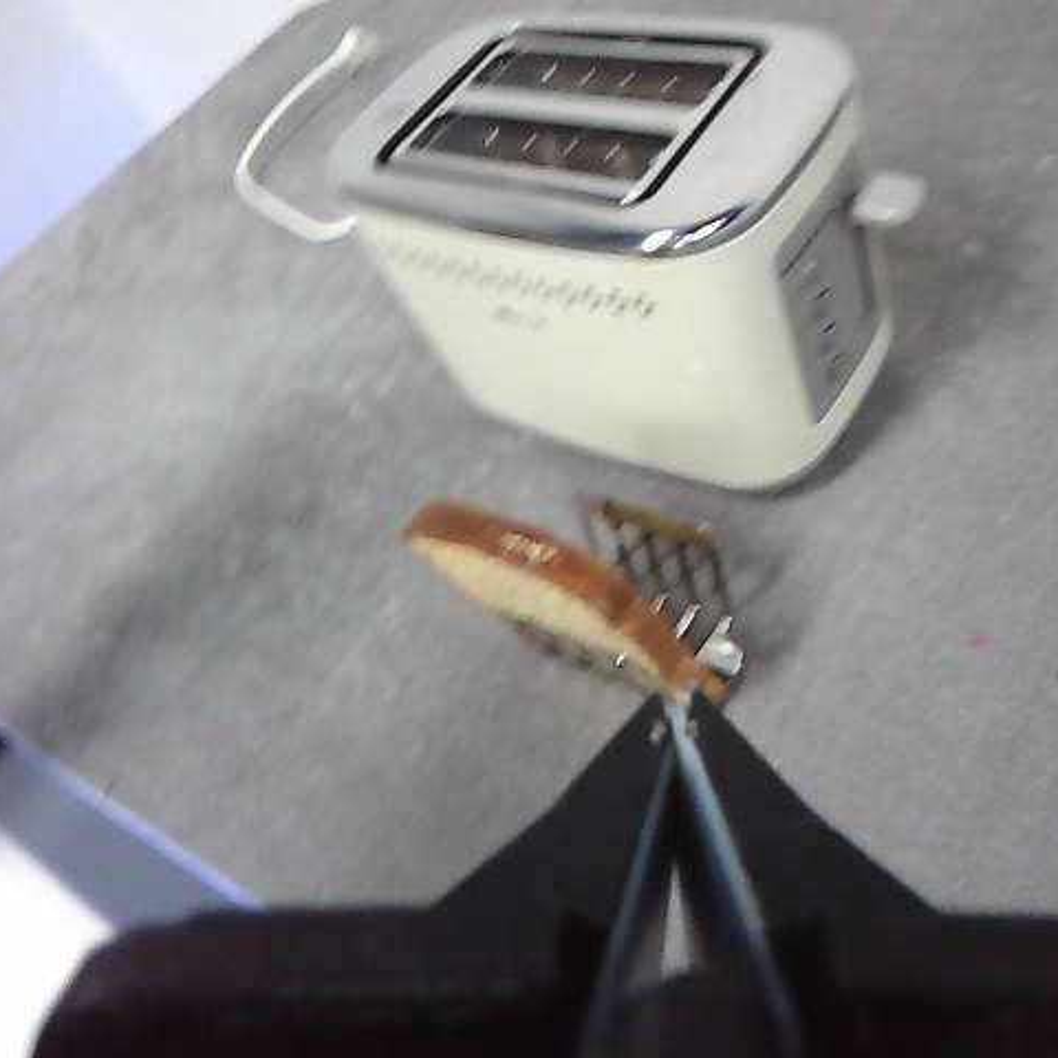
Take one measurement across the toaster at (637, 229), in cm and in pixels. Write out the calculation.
Real size ~ 27.6 cm
Opposite edges: (328, 165), (887, 282)
Size in the image = sqrt((887 - 328)**2 + (282 - 165)**2) = 571 px
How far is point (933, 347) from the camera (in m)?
0.55
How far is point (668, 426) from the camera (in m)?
0.49
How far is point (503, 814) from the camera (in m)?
0.46
